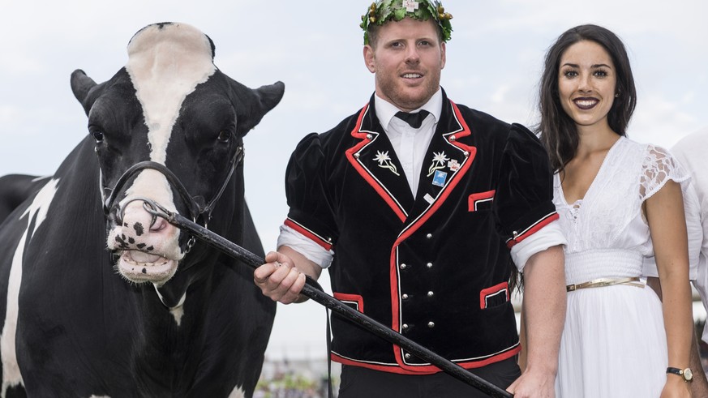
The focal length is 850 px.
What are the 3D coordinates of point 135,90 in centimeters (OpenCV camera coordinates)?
(-92, -46, 356)

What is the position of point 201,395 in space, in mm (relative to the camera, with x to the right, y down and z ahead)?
(-759, 977, 4215)

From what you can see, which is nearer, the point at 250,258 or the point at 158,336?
the point at 250,258

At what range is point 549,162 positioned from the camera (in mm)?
3672

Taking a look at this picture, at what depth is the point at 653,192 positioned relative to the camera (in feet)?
12.7

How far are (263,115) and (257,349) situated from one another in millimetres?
1304

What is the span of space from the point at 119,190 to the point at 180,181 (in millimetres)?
237

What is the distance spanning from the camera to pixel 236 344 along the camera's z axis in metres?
4.33

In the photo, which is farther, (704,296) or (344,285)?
(704,296)

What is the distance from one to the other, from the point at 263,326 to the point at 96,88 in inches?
62.1

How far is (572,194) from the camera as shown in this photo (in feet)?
13.4

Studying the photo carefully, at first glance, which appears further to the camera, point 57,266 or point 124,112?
point 57,266

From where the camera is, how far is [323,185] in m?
3.78

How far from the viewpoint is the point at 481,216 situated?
355 centimetres

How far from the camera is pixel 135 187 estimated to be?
3.19 meters

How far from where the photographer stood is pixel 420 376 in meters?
3.53

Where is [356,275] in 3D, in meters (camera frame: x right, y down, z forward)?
(0.01, 0.33, 3.62)

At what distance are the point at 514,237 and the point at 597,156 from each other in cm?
92

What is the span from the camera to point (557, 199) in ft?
13.4

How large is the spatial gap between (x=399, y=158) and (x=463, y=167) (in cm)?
29

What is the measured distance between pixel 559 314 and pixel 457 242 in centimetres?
50
